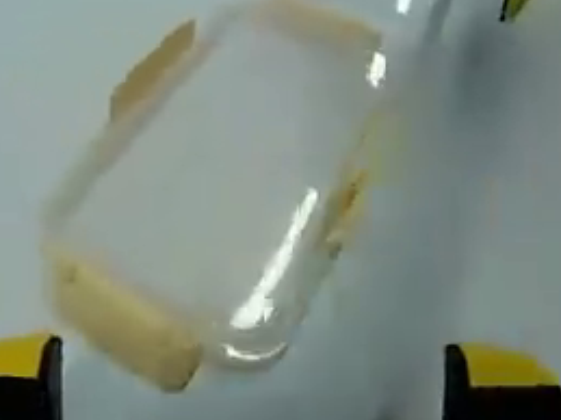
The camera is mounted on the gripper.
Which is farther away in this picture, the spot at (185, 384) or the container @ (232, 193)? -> The container @ (232, 193) is the more distant one.
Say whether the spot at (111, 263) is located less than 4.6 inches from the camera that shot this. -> no
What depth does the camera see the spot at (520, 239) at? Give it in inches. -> It's 7.8 inches away.
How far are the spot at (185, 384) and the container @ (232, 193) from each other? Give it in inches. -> It comes to 3.2 inches.
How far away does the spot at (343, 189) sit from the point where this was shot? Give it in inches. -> Estimated at 7.9 inches.
